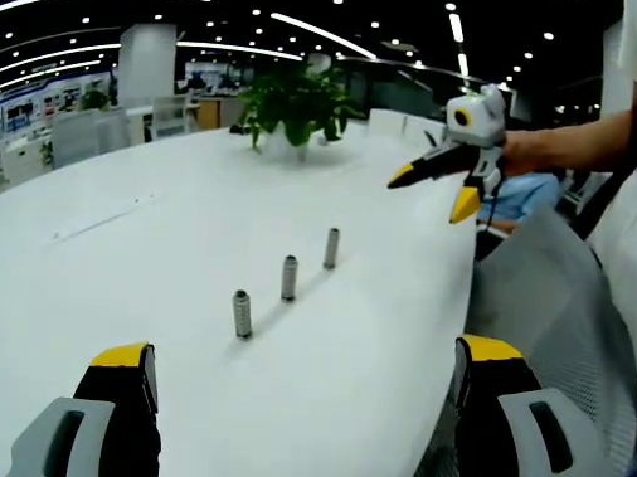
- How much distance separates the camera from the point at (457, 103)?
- 0.286 m
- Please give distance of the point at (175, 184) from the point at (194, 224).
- 0.209 m
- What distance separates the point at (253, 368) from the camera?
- 0.222 m
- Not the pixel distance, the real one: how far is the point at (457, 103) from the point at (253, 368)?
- 0.389 m
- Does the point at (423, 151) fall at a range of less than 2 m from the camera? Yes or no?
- yes
